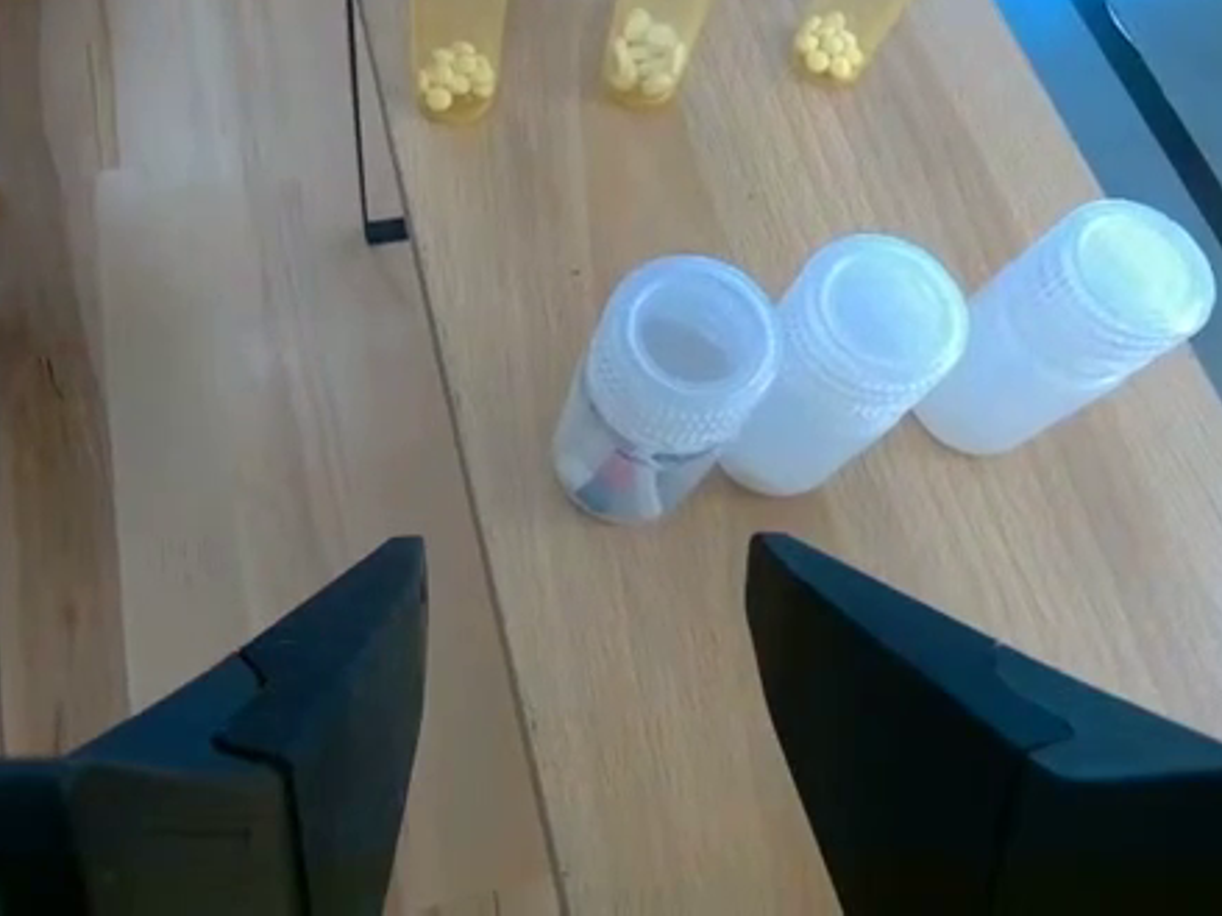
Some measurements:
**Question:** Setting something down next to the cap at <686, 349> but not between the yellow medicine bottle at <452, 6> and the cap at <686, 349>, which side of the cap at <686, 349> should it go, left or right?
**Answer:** right

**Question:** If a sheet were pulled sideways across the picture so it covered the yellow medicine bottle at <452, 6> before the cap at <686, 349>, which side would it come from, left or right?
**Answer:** left

